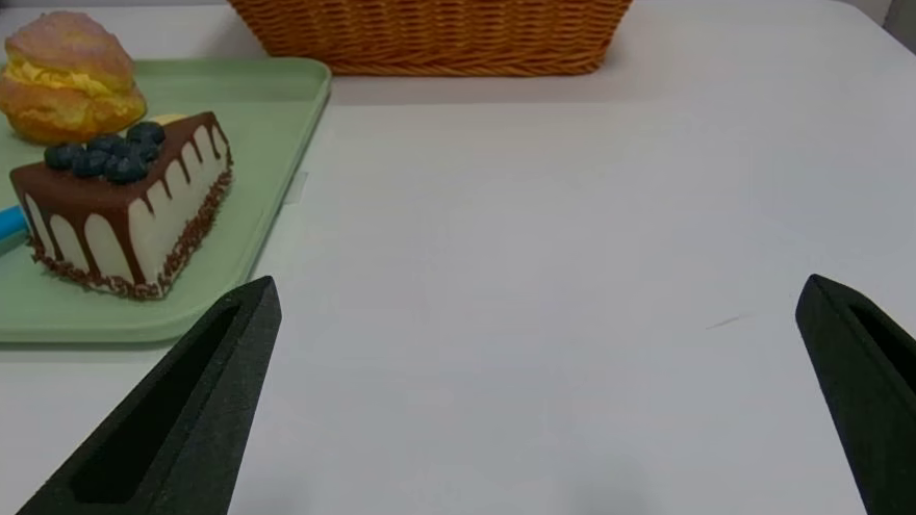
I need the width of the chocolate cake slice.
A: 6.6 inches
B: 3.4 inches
B: 3.4 inches
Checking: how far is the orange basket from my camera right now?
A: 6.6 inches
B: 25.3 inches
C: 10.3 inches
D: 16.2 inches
D: 16.2 inches
